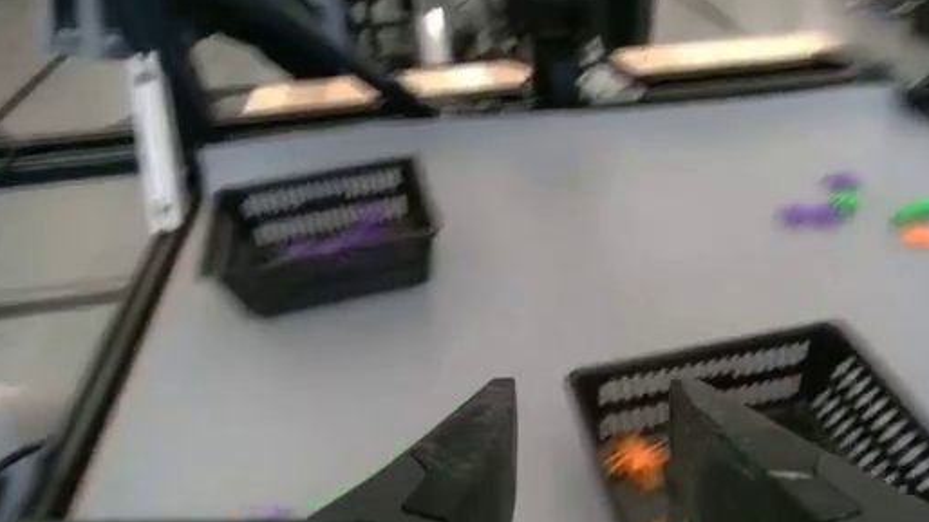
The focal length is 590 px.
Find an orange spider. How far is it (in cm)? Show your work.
Position in the image: (637, 459)
Opposite edges: (631, 481), (642, 437)
Apparent span = sqrt((642 - 631)^2 + (481 - 437)^2) = 45 px
True span: about 2.4 cm
Depth = focal length * true span / apparent span = 590 * 2.4 / 45 = 31.5 cm
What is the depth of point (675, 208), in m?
0.492
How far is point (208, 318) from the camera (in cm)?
40.8
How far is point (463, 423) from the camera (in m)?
0.083
